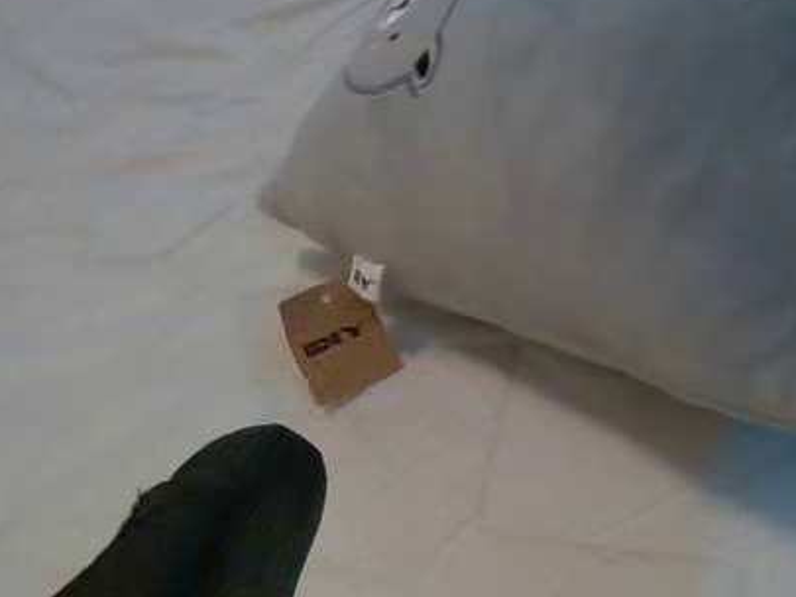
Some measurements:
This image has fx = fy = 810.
Question: I'd like to know the width of the tag seen at (337, 336). In centimetres, please. Number only.
Answer: 4

Question: Give me the range from the camera to the tag seen at (337, 336). In centimetres, please. Number only.
Answer: 32

